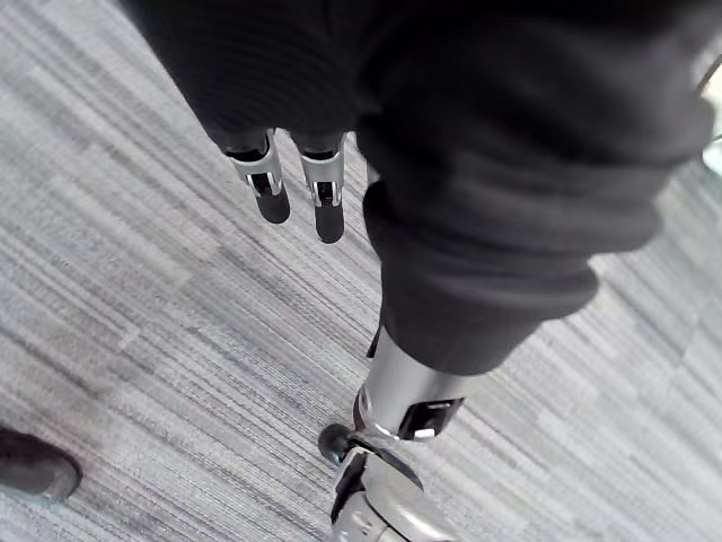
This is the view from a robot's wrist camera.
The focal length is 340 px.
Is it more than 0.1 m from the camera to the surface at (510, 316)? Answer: No
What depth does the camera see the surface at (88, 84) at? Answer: Roughly 53.2 cm from the viewpoint.
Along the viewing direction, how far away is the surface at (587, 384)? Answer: About 75.5 cm.
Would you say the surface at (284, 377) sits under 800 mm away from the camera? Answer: Yes
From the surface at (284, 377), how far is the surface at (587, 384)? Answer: Approximately 64.0 cm.
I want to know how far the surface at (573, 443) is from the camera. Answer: Roughly 73.0 cm from the viewpoint.
